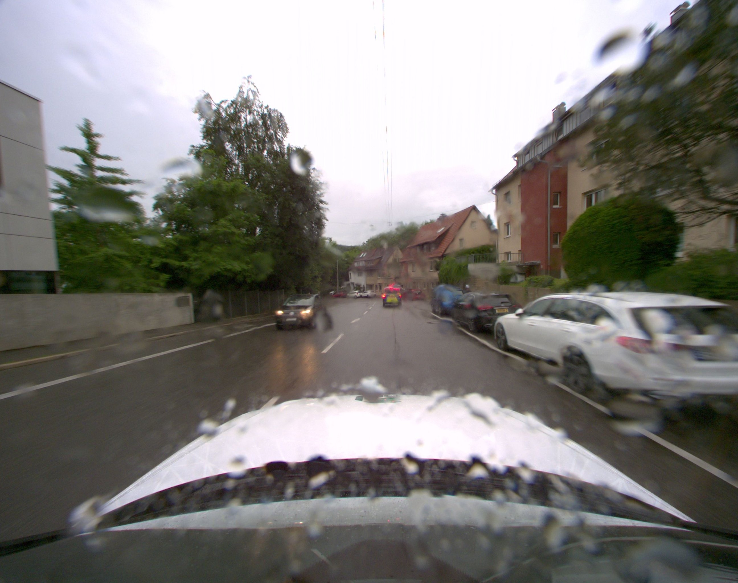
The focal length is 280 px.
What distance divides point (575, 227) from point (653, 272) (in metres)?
2.50

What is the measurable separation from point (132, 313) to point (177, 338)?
2.43 metres

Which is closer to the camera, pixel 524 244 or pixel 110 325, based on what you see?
pixel 110 325

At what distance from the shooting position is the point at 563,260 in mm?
9756

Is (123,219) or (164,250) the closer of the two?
(123,219)

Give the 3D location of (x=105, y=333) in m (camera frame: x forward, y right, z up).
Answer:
(9.32, -9.06, -1.44)

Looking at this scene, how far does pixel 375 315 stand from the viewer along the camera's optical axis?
17217mm

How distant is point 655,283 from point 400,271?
47736mm

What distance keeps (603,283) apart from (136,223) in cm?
2296

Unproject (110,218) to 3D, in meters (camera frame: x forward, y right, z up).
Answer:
(12.09, -11.53, 3.09)

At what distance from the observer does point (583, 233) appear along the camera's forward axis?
8.57 metres

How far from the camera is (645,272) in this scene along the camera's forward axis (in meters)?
7.19

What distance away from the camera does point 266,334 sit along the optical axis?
1067 cm

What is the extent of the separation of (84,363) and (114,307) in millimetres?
4473

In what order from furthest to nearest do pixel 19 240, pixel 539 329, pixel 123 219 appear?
pixel 123 219 > pixel 19 240 > pixel 539 329

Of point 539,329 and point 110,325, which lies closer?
point 539,329

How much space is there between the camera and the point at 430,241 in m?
39.8

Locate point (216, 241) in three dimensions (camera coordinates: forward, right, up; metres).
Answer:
(18.00, -10.27, 3.13)

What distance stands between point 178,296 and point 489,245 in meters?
31.4

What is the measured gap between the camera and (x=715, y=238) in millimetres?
10509

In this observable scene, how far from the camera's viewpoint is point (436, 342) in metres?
8.06

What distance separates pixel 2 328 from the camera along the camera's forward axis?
6.85m

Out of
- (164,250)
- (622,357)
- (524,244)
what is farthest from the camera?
(524,244)
